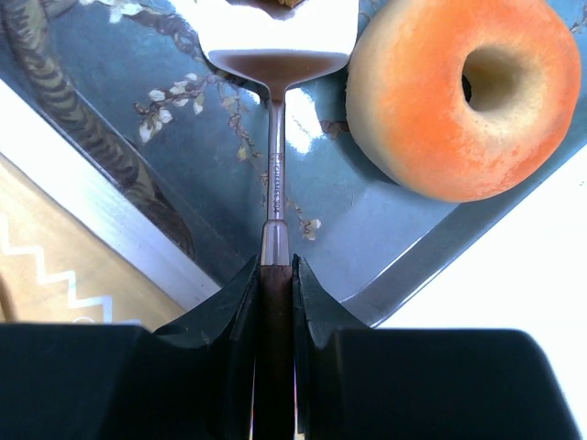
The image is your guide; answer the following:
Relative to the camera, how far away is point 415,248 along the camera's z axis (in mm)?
179

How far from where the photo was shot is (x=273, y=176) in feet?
0.401

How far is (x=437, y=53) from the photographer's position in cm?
12.0

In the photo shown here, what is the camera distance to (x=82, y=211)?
148 millimetres

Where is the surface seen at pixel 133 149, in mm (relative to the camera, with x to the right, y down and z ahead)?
(-65, -31, 145)

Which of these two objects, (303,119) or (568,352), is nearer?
(303,119)

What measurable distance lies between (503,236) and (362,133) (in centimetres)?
11.2

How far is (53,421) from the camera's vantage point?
0.029 m

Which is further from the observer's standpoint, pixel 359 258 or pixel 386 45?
pixel 359 258

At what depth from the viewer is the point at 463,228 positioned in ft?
0.567

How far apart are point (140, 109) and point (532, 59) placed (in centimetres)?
14.8

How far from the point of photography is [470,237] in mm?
170

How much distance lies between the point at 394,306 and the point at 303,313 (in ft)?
0.318

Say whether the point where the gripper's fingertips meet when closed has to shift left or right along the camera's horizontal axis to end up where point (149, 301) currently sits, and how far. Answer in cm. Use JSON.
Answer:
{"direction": "left", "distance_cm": 5.8}

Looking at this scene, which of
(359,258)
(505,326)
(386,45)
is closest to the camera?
(386,45)

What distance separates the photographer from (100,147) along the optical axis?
5.30 inches

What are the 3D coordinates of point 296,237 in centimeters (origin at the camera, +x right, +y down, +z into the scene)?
(0.1, 0.6, 16.7)

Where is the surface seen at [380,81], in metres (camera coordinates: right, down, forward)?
(0.030, -0.050, 0.123)

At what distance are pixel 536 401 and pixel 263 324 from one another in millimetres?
88

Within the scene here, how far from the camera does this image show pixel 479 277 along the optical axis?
197mm

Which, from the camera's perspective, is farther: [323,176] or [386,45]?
[323,176]

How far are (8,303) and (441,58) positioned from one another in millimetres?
193

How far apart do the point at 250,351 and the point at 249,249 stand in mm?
70

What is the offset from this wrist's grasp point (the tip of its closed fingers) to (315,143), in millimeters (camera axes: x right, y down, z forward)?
(16, -53, 8)

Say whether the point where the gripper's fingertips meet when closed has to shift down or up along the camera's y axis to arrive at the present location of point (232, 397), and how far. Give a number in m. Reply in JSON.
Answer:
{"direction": "down", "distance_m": 0.017}

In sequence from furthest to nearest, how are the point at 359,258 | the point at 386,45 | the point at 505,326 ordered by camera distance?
the point at 505,326 → the point at 359,258 → the point at 386,45

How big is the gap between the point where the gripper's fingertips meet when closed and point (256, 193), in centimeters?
3.3
